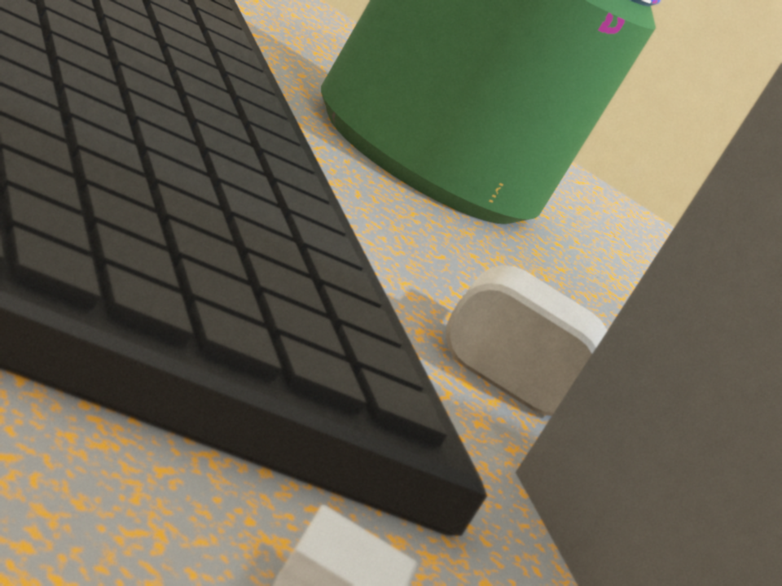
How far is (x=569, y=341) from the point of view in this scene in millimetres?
464

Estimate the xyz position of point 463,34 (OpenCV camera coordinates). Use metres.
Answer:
(0.022, -0.079, 0.579)

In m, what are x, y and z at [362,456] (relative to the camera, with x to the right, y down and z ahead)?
(-0.005, 0.031, 0.361)

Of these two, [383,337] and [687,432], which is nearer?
[687,432]

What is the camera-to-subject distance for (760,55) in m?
3.63

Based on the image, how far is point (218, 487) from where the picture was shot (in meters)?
0.34

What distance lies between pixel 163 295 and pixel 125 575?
7.6 centimetres

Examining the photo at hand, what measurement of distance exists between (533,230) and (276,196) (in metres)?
0.19

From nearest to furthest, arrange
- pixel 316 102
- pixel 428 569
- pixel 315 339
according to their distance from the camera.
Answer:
1. pixel 428 569
2. pixel 315 339
3. pixel 316 102

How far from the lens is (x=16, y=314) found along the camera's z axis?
1.085 ft

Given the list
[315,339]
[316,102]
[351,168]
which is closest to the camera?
[315,339]

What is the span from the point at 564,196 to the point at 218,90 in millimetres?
226

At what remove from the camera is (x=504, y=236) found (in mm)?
607

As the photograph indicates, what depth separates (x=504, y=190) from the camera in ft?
1.96

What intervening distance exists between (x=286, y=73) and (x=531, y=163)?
0.321ft

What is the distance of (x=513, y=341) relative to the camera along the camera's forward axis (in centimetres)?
46.7

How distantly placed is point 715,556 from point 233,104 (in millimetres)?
208

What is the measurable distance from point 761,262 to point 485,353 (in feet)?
0.35

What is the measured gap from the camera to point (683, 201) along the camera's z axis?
3711 millimetres

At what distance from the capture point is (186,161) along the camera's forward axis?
440mm

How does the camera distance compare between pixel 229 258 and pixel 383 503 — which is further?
pixel 229 258

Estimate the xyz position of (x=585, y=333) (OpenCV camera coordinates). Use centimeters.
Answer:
(4.8, 1.0, 46.6)
